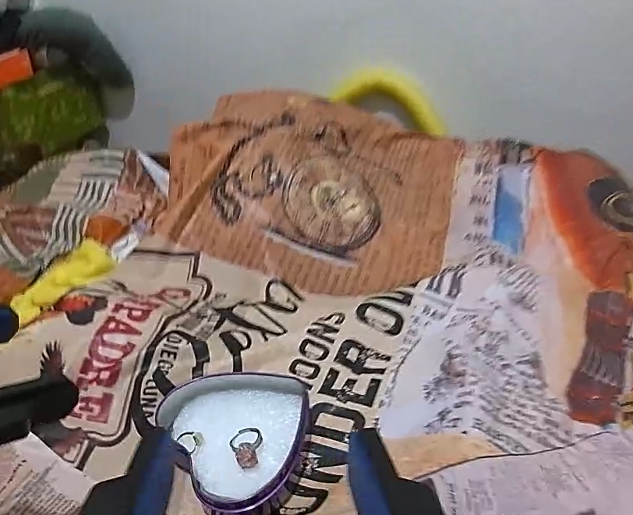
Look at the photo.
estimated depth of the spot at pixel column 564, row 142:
124.4 cm
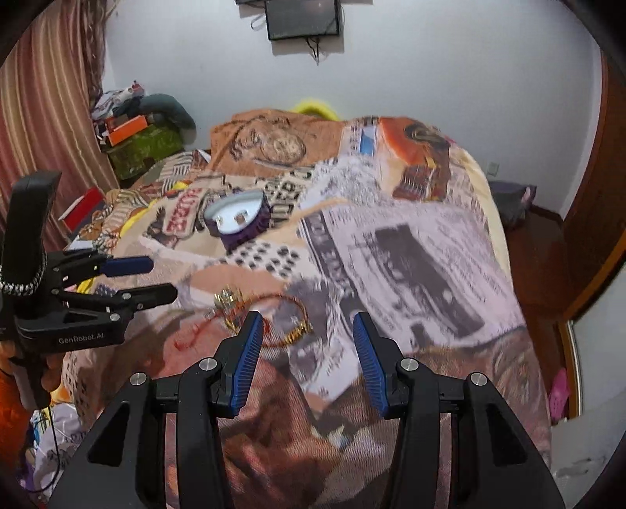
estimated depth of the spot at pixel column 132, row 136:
111.6 cm
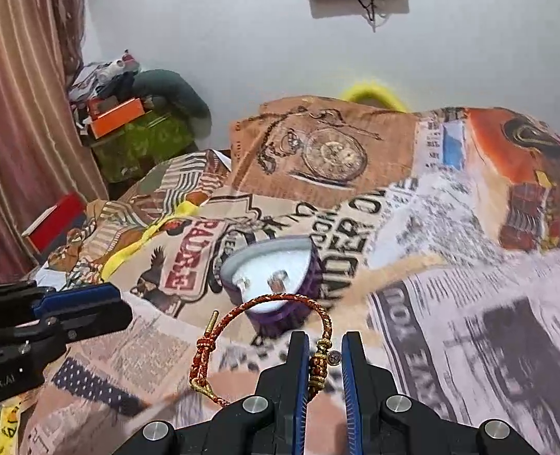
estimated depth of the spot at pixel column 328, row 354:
12.1 cm
